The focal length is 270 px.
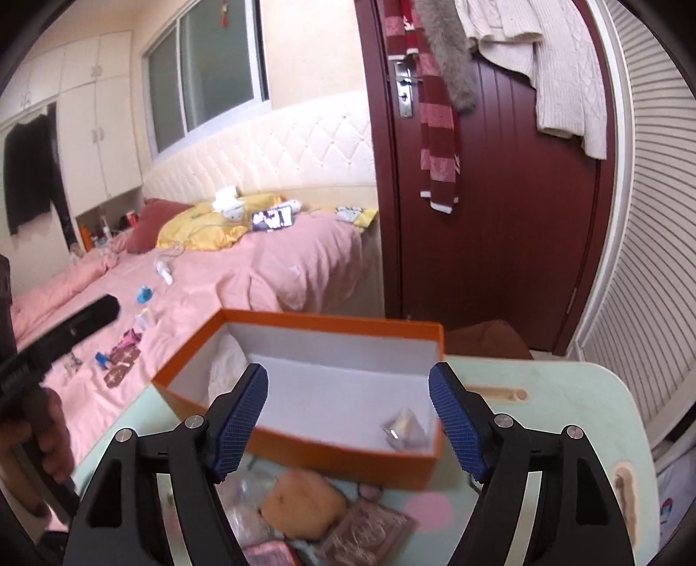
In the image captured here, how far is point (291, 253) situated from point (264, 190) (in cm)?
55.4

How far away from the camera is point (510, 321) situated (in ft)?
2.865

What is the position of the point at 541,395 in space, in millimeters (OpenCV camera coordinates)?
(193, 100, 205)

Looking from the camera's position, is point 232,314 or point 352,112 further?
point 352,112

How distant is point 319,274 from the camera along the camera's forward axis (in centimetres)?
64.1

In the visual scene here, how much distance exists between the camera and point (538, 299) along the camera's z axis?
30.56 inches

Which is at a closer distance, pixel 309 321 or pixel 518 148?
pixel 309 321

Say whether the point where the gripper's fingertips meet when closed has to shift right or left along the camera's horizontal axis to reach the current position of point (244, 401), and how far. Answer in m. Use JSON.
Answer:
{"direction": "left", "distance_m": 0.037}

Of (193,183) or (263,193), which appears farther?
(193,183)

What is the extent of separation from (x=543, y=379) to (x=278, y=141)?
107.3 cm

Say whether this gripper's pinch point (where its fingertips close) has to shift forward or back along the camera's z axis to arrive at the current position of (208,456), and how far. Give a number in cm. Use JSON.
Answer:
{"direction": "back", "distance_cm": 7.3}

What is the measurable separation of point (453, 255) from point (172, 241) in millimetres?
1122

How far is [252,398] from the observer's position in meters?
0.088

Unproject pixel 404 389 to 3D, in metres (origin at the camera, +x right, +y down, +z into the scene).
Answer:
(0.054, 0.091, 0.249)

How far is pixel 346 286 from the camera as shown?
761 mm

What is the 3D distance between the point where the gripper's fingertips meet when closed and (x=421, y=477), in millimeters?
95

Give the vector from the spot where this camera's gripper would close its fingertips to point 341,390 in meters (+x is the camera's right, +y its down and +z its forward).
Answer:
(-0.009, 0.058, 0.127)

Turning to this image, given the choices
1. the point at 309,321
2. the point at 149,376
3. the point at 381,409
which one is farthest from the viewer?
the point at 149,376

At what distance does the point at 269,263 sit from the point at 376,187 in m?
0.448

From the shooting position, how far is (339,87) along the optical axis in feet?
2.265

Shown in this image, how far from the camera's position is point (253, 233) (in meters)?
0.883

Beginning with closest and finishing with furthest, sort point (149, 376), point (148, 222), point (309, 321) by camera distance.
point (309, 321), point (149, 376), point (148, 222)

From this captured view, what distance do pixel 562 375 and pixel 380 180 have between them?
767 millimetres

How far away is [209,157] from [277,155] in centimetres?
46.1

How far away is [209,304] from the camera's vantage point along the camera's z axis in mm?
511

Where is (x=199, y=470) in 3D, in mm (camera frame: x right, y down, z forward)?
(-37, 42, 48)

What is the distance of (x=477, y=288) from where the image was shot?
0.873 metres
